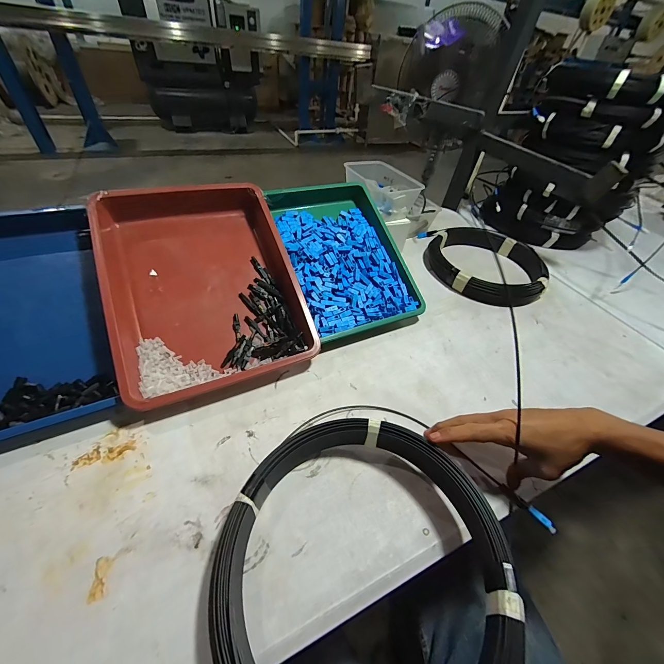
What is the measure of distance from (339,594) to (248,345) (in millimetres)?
325

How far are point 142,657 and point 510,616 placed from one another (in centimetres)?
30.0

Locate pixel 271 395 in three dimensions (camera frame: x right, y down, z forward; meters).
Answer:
(-0.088, 0.092, 0.429)

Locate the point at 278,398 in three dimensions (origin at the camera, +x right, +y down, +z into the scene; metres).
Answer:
(-0.078, 0.097, 0.426)

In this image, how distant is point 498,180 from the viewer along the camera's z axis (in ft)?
2.802

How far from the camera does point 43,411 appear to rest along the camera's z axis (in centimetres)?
36.4

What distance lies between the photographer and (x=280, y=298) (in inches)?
19.81

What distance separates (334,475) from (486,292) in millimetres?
484

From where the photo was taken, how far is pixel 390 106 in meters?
0.708

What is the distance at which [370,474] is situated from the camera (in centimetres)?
36.3

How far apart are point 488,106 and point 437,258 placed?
480 mm

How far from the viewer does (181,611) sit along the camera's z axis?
0.263m

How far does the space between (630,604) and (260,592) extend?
1.228 meters

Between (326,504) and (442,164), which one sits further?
(442,164)

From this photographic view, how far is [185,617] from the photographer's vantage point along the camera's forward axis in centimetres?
26.1

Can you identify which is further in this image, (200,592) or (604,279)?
(604,279)

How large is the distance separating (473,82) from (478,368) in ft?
3.941

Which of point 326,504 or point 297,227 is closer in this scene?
point 326,504

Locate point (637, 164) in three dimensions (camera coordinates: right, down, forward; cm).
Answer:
(69.7, -38.2, 66.9)

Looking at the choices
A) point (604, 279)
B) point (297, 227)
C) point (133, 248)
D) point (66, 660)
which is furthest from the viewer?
point (604, 279)

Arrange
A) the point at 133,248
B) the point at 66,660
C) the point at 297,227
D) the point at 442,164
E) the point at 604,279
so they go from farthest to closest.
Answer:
the point at 442,164 > the point at 604,279 > the point at 297,227 > the point at 133,248 > the point at 66,660

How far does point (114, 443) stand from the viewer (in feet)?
1.187

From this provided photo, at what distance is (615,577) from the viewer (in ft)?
2.972
